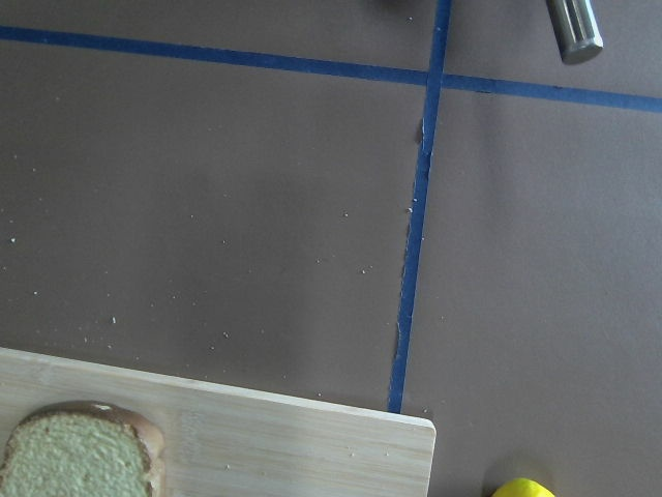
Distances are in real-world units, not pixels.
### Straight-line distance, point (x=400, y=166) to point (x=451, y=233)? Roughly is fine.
Roughly 6 cm

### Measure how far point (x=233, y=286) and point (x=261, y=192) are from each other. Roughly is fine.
Roughly 7 cm

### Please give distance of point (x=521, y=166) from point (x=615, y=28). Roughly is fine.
Roughly 12 cm

